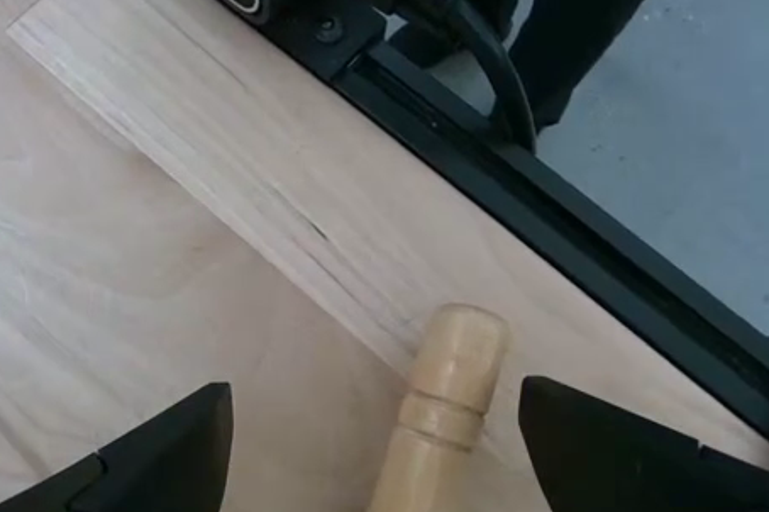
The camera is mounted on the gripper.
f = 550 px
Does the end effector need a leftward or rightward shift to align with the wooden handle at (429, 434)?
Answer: Right
